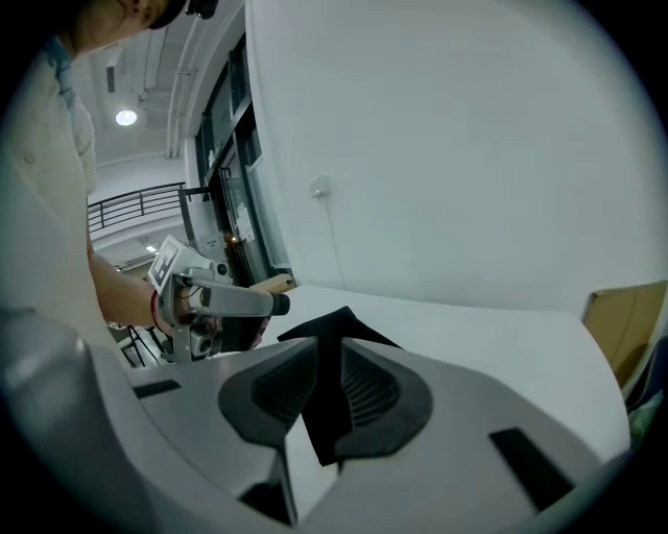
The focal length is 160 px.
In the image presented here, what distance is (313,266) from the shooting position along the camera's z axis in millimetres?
931

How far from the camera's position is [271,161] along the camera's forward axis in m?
0.86

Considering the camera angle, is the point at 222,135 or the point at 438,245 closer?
the point at 438,245

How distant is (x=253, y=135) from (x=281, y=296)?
2.32m

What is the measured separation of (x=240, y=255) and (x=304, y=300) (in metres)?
2.27

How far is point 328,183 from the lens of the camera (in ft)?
2.25

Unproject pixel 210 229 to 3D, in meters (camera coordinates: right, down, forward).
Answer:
(-2.450, -0.646, 2.756)

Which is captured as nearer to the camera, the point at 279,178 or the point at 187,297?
the point at 187,297

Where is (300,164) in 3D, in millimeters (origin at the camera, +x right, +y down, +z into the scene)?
(-157, -512, 748)

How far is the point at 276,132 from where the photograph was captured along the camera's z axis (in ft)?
2.55

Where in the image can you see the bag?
(339, 324)

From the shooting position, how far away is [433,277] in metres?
0.52

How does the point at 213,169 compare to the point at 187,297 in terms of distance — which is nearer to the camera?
the point at 187,297

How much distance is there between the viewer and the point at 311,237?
864 millimetres

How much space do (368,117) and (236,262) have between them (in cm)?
314.3

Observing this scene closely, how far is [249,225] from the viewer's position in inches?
79.31

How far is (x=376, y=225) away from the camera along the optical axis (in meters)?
0.61

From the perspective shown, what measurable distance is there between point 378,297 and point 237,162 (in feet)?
7.35
